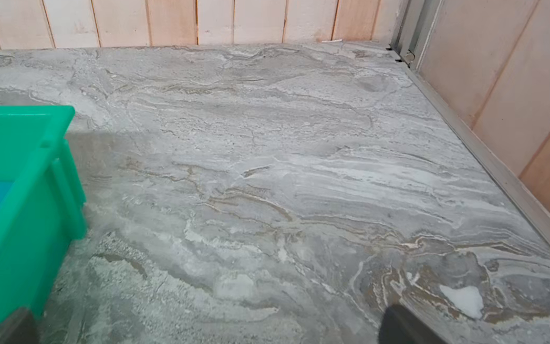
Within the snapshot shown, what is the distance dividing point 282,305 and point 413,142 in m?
0.19

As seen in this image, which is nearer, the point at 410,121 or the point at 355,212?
the point at 355,212

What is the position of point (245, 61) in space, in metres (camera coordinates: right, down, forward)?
(-0.038, -0.124, 0.411)

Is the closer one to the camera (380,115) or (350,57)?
(380,115)

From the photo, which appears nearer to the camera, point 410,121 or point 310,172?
point 310,172

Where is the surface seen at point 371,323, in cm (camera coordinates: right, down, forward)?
(5.0, 7.7, 22.0)

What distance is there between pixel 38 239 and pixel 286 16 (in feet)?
1.30

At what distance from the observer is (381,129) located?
0.34 m

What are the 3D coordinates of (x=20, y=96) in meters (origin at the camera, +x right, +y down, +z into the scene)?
(-0.273, -0.074, 0.327)

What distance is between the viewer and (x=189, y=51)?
41.8cm

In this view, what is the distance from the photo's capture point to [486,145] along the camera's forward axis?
16.75 inches

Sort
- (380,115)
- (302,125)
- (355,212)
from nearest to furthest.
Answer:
(355,212) → (302,125) → (380,115)

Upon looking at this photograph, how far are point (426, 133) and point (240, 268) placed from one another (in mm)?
214

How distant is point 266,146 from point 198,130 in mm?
64

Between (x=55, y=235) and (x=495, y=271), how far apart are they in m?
0.27

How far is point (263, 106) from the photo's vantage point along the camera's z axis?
13.82 inches

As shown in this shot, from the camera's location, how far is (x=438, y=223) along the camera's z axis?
27.6cm

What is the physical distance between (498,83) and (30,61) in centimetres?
52.3

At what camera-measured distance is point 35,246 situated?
171 millimetres

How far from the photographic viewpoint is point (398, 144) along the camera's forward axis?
331 mm

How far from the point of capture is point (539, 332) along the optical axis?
0.23 m

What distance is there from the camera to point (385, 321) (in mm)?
109

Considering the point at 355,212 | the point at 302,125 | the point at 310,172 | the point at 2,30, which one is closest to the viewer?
the point at 355,212
